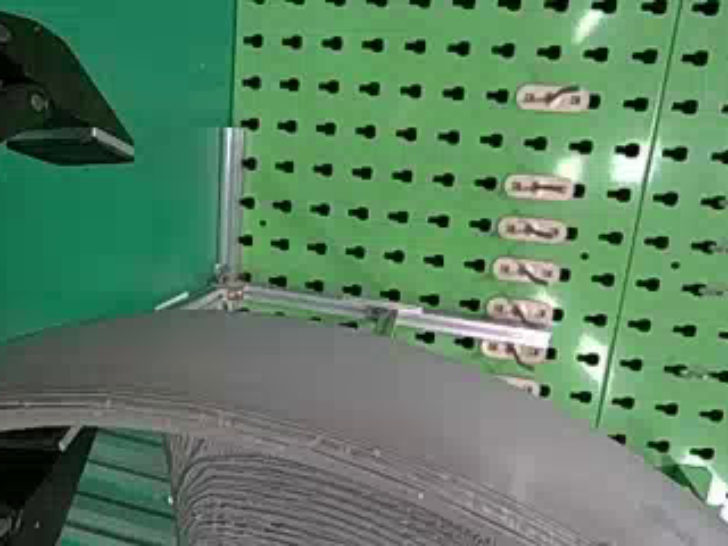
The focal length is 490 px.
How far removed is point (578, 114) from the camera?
0.533 metres

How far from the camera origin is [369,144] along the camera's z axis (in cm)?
57.0

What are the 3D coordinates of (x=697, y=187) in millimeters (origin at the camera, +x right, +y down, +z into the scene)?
(350, -90, 530)

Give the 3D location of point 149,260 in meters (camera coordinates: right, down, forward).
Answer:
(-0.215, -0.012, 0.481)

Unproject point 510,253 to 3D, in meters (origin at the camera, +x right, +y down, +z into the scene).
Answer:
(0.167, -0.022, 0.570)

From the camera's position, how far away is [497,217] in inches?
22.23

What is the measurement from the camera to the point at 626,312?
56.4 centimetres

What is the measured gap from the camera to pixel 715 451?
1.895 ft

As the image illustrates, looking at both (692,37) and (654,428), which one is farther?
(654,428)

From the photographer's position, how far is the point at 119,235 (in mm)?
432

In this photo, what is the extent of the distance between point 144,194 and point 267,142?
17.6 cm

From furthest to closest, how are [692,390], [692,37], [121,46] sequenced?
[692,390], [692,37], [121,46]

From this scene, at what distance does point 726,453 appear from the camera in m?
0.576

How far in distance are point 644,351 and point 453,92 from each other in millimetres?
365

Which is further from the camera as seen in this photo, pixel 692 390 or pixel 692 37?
pixel 692 390

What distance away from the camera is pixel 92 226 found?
396 mm

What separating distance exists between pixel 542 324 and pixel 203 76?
1.583ft

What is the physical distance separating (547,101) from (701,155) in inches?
6.60

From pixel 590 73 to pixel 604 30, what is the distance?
0.043 meters

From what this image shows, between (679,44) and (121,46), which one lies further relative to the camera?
(679,44)

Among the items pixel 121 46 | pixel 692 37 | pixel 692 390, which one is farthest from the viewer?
pixel 692 390

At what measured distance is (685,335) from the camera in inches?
22.13

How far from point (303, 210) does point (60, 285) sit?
0.294 meters
